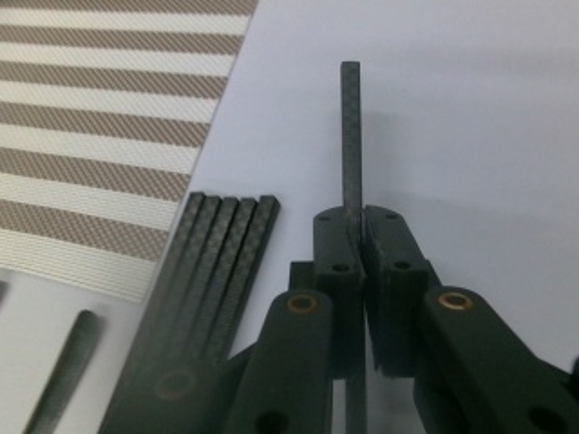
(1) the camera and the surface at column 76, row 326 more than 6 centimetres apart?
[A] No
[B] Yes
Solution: [B]
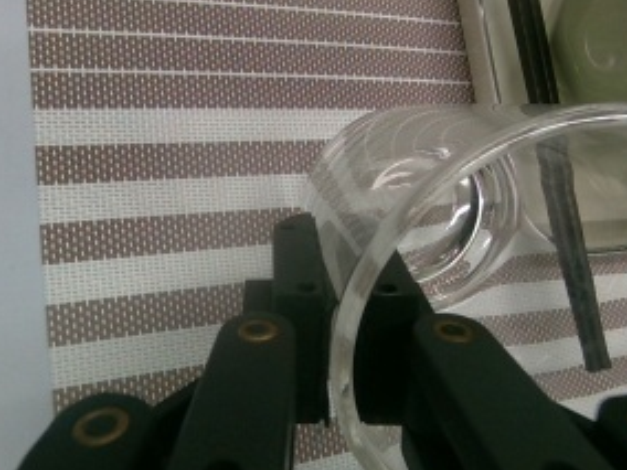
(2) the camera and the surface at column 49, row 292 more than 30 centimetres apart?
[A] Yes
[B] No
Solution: [B]
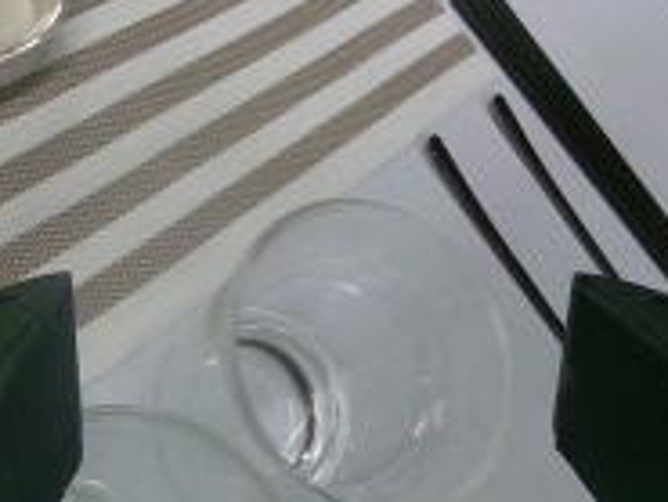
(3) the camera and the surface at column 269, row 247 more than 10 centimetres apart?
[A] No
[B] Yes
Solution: [B]
